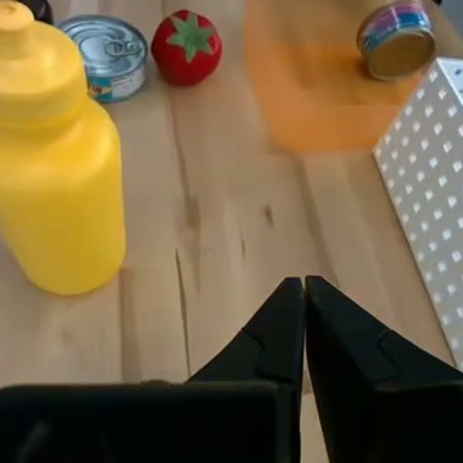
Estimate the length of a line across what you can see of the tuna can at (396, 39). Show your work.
Real span ~ 7.8 cm
Endpoints: (362, 53), (430, 27)
Span in pixels = sqrt((430 - 362)**2 + (53 - 27)**2) = 73 px
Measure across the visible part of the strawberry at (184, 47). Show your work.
Real span ~ 6.3 cm
Endpoints: (156, 62), (216, 32)
Span in pixels = sqrt((216 - 156)**2 + (62 - 32)**2) = 67 px
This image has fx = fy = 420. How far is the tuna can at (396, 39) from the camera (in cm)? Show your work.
Depth = focal length * real span / span in pixels = 420 * 7.8 / 73 = 44.9 cm
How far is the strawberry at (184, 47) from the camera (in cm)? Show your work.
Depth = focal length * real span / span in pixels = 420 * 6.3 / 67 = 39.5 cm
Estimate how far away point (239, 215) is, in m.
0.37
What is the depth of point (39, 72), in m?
0.16
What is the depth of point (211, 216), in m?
0.36
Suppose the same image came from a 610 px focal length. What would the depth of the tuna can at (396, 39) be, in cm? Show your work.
Depth = focal length * real span / span in pixels = 610 * 7.8 / 73 = 65.2 cm
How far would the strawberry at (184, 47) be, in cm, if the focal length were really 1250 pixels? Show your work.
Depth = focal length * real span / span in pixels = 1250 * 6.3 / 67 = 117.5 cm
